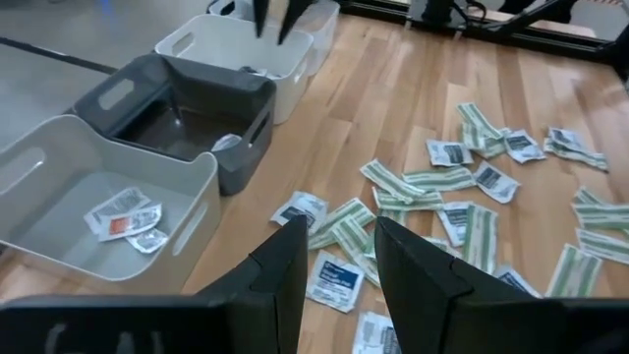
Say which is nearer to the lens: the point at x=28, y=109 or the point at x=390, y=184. The point at x=390, y=184
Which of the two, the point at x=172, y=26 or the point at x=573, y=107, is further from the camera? The point at x=172, y=26
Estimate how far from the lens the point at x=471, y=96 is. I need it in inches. 21.1 inches
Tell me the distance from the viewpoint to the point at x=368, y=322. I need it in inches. 11.2 inches
